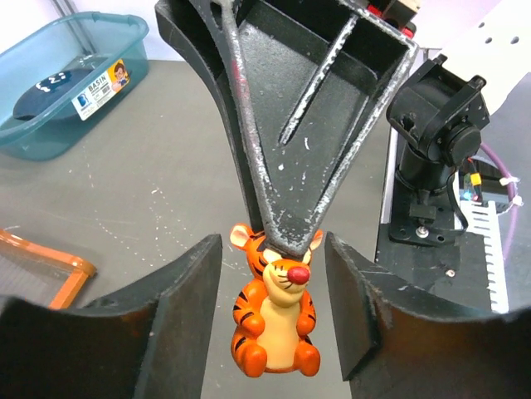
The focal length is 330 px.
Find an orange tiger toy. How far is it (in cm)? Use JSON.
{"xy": [274, 312], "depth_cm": 10.3}
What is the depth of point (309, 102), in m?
0.108
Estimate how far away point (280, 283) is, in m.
0.098
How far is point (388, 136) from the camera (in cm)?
47.5
